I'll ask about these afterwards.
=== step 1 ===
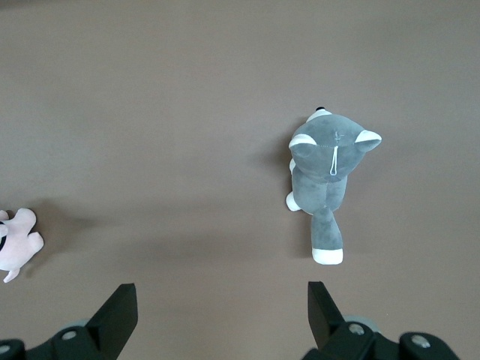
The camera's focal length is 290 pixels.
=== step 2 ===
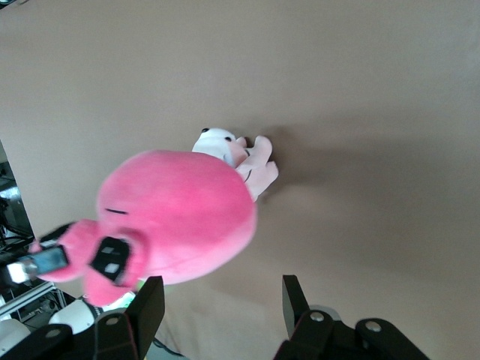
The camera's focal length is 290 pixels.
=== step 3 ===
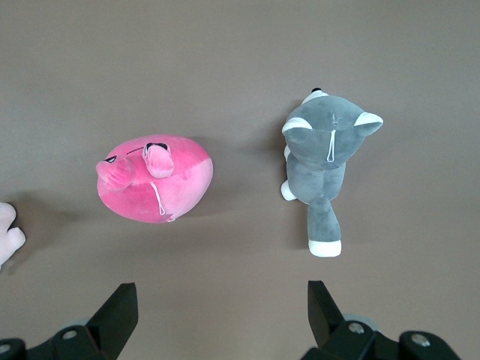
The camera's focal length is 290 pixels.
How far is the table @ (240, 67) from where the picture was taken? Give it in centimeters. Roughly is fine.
54
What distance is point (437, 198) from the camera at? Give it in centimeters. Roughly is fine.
57
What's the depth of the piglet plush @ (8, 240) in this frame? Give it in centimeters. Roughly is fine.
54
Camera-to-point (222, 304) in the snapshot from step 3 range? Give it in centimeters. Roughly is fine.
59
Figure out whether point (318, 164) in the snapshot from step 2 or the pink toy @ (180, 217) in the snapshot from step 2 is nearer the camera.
pink toy @ (180, 217) in the snapshot from step 2
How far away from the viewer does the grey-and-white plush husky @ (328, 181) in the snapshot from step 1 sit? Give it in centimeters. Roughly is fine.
48
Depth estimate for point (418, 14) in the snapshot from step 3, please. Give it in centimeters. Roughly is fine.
53
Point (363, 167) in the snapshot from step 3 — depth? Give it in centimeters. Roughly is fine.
56
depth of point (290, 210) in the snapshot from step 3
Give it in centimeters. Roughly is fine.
57
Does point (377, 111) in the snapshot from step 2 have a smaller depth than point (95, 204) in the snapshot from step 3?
yes
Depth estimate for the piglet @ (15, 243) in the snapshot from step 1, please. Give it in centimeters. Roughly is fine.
55
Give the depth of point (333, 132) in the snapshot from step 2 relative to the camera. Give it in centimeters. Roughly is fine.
51
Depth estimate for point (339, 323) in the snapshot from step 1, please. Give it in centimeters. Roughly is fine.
11
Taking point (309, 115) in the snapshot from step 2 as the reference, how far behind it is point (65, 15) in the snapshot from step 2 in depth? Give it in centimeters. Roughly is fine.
28
